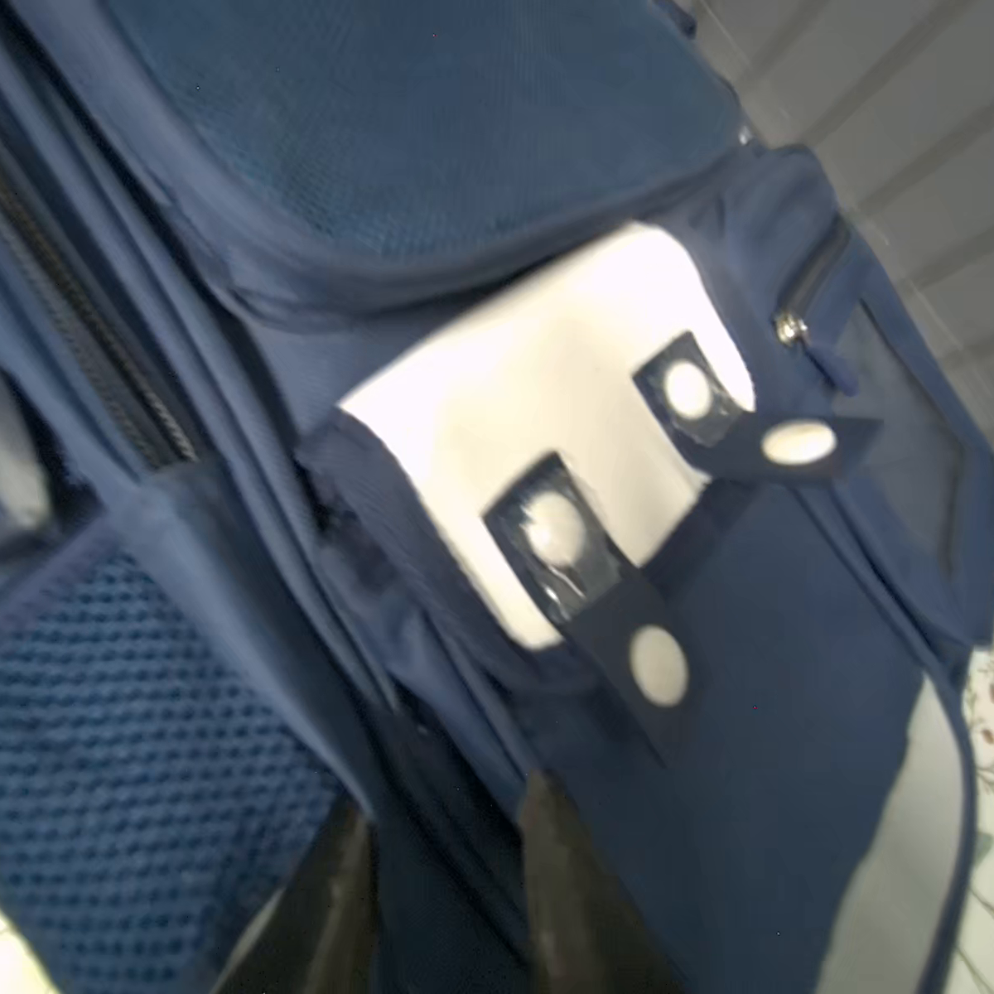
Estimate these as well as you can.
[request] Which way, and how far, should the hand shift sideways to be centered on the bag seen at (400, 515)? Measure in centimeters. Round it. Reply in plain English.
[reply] 1 cm left.
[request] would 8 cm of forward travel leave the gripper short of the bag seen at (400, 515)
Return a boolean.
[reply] False
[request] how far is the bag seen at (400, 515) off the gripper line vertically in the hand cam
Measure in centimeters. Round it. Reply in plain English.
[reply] I'd say 3 cm up.
